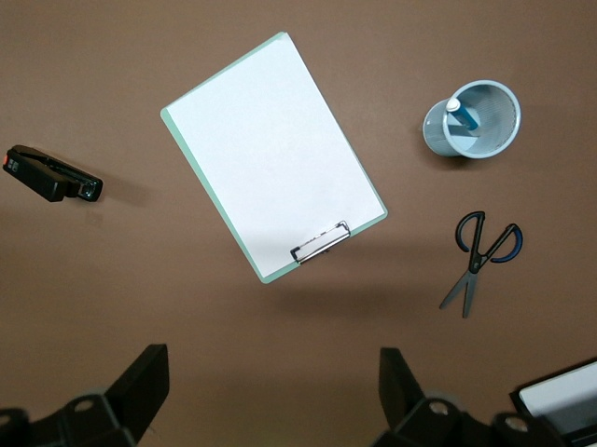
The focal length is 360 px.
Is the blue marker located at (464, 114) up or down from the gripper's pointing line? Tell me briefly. You'd move up.
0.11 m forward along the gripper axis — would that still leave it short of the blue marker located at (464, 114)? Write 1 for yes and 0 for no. 1
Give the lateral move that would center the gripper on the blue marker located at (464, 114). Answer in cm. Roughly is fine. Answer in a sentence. I need to move sideways to line up with the blue marker located at (464, 114), and the move is 21 cm to the right.
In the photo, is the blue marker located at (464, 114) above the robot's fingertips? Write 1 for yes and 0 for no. 1.
